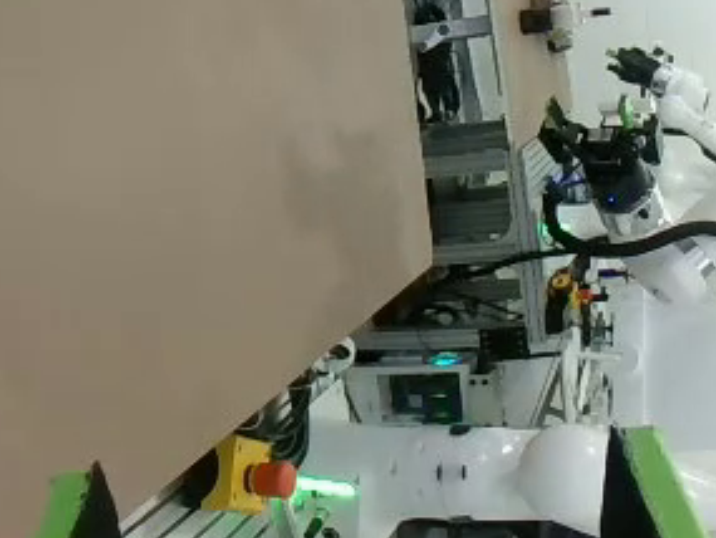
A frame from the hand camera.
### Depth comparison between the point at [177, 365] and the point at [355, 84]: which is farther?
The point at [355, 84], by depth.

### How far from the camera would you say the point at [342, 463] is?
Looks like 42.5 inches.

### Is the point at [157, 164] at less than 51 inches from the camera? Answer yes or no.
yes

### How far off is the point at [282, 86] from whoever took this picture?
33.2 inches.

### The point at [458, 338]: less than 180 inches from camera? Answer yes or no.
yes

